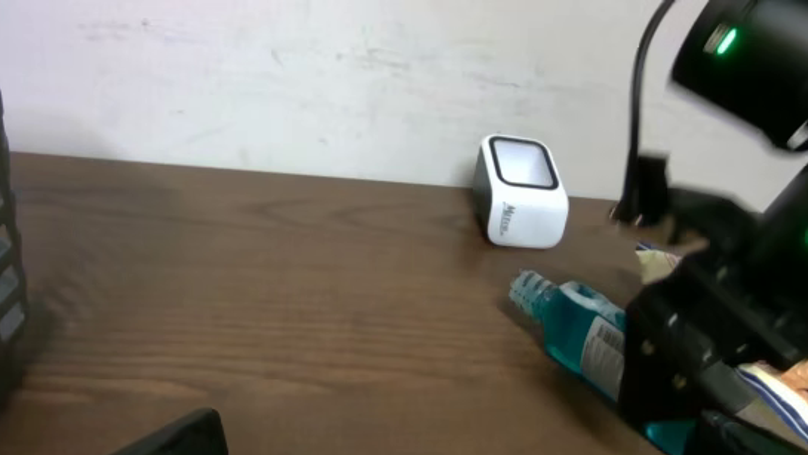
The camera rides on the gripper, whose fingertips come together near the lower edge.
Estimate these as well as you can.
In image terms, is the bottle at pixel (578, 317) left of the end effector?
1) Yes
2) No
2)
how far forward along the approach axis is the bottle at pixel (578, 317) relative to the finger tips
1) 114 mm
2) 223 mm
2)
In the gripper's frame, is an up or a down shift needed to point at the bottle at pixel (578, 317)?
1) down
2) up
1)
